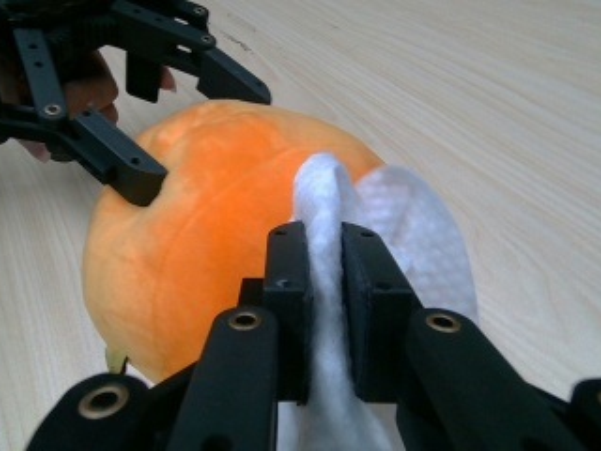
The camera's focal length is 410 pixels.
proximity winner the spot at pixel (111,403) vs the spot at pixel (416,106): spot at pixel (111,403)
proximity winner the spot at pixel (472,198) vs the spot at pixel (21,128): spot at pixel (21,128)
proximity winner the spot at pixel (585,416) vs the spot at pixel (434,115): spot at pixel (585,416)
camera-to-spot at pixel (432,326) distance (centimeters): 6.7
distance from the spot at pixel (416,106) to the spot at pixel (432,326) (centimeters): 25.8
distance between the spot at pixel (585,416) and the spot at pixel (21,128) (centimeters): 17.4
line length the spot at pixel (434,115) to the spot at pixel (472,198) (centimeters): 7.9
